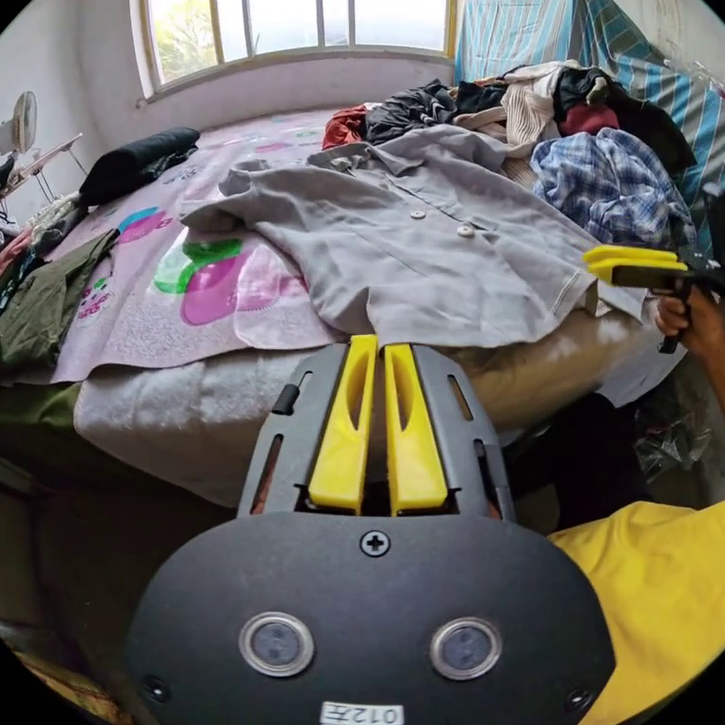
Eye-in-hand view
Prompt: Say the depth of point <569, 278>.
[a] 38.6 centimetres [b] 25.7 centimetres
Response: [b]

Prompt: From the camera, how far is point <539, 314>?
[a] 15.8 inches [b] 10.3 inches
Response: [b]

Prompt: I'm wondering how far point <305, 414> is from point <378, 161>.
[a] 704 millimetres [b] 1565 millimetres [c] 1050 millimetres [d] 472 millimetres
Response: [a]

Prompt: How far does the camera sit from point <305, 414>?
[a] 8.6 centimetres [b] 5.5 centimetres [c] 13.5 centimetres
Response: [a]

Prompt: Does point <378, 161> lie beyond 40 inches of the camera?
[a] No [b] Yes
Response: [a]

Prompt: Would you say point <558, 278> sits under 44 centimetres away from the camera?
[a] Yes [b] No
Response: [a]

